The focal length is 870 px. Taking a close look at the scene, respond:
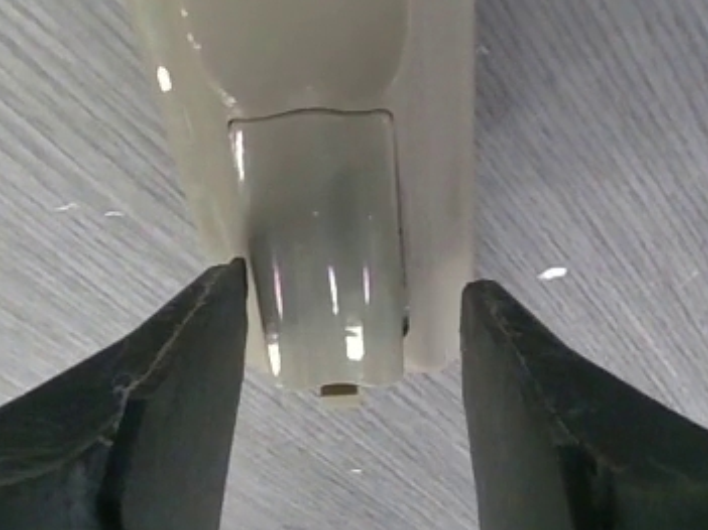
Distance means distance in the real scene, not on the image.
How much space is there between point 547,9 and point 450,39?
0.088 feet

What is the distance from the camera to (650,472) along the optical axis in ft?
0.215

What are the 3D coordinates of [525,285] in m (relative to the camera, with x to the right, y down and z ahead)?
(0.037, 0.004, 0.190)

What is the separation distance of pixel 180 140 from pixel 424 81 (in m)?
0.037

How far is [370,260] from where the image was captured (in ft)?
0.459

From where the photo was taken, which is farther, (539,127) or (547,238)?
(547,238)

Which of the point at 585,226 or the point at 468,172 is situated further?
the point at 585,226

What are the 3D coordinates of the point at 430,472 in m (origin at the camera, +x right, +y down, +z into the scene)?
(0.022, 0.059, 0.255)

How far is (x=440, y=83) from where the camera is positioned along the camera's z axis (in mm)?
123

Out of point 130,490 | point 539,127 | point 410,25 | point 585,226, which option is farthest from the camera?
point 585,226

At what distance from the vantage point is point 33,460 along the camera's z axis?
2.75 inches

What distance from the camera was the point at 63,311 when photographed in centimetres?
19.8

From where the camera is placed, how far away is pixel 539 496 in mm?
87

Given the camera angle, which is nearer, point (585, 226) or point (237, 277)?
point (237, 277)

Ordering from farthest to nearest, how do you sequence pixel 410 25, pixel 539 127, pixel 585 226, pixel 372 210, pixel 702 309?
pixel 702 309 > pixel 585 226 > pixel 539 127 > pixel 372 210 > pixel 410 25

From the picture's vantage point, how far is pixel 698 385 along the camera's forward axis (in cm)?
22.0

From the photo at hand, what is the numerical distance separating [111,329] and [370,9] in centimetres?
11.8

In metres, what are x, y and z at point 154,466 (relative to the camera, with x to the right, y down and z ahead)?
(-0.020, 0.020, 0.092)

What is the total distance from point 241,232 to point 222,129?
20mm

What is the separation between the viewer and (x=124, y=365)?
10.0 centimetres

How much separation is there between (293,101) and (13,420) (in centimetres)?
5.7

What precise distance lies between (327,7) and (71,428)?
2.37 inches

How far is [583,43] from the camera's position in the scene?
0.464ft
